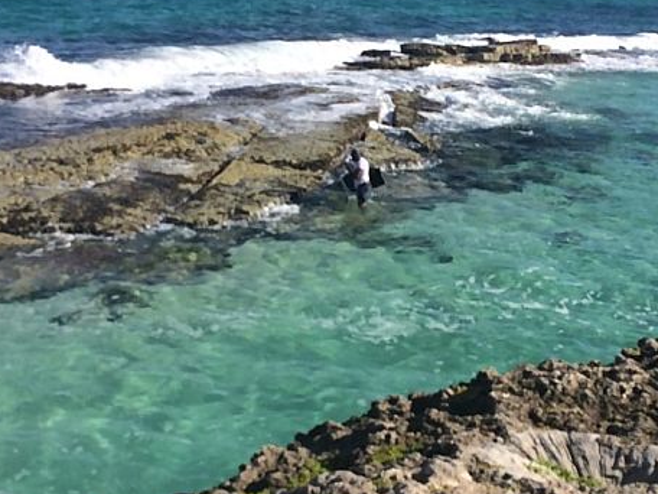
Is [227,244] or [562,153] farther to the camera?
[562,153]

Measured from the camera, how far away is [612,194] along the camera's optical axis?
70.1ft

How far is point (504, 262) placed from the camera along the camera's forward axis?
658 inches

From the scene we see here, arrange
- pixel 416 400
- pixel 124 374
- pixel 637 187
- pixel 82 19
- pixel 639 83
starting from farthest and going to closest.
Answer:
pixel 82 19 > pixel 639 83 > pixel 637 187 > pixel 124 374 > pixel 416 400

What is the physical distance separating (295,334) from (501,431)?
578 cm

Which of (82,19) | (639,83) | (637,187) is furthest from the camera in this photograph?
(82,19)

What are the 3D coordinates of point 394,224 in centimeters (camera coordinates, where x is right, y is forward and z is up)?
(137, 1846, 47)

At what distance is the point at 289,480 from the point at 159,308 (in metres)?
6.51

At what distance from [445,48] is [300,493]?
1474 inches

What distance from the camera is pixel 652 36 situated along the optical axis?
195ft

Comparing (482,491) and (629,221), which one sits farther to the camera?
(629,221)

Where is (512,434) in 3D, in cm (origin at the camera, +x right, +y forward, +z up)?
(167, 802, -170)

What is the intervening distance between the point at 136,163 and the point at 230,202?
296cm

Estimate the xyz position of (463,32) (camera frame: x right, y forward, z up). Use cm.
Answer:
(877, 5738, 1394)

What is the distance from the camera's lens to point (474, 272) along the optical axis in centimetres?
1617

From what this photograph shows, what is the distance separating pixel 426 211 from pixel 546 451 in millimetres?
11897

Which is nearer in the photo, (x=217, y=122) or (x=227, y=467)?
(x=227, y=467)

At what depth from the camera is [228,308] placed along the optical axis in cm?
1427

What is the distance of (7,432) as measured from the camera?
10.8 m

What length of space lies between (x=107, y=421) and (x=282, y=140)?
12.5 metres

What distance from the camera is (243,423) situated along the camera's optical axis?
441 inches

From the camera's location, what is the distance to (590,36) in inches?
2272

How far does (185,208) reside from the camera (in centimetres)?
1803
